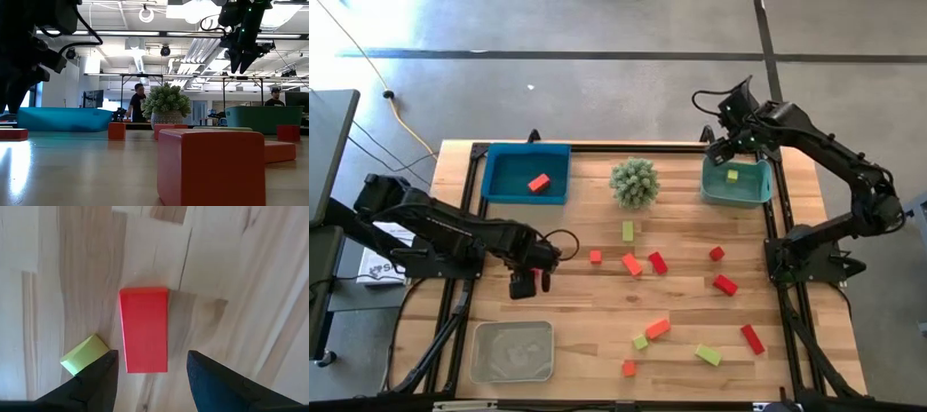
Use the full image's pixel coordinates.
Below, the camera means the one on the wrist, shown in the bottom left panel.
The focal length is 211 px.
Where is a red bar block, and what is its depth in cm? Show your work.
Location: (144, 329)
Opposite edges: (144, 287), (144, 373)
Size in the image = 373 − 287 = 86 px
Real size ≈ 6.1 cm
Depth = focal length × real size / size in the image = 211 × 6.1 / 86 = 15.0 cm
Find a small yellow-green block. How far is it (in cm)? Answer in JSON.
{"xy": [85, 354], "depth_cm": 15.2}
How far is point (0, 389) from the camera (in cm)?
18.5
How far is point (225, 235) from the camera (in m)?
0.13
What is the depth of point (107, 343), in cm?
16.2
